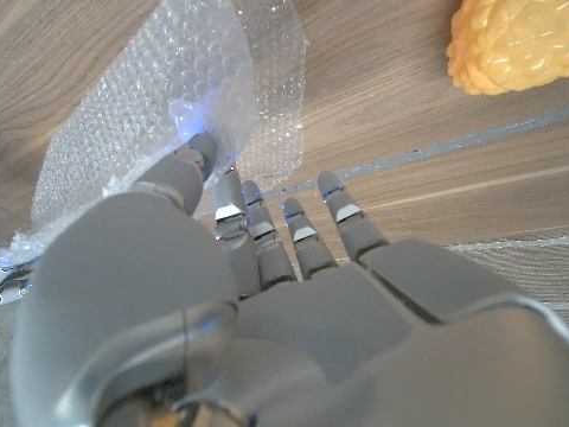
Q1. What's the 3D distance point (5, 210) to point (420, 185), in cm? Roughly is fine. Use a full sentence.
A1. The segment joining point (5, 210) and point (420, 185) has a length of 88 cm.

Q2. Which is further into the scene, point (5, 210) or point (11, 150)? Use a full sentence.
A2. Depth comparison of point (5, 210) and point (11, 150): the farther is point (5, 210).

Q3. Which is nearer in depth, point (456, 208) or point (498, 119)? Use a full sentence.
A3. Out of point (456, 208) and point (498, 119), closest to the camera is point (498, 119).

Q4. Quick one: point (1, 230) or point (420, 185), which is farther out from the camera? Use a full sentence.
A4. Between point (420, 185) and point (1, 230), the greater distance from the camera belongs to point (1, 230).

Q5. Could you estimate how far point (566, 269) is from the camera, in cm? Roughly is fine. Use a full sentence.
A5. Point (566, 269) has a depth from the camera of 51 cm.

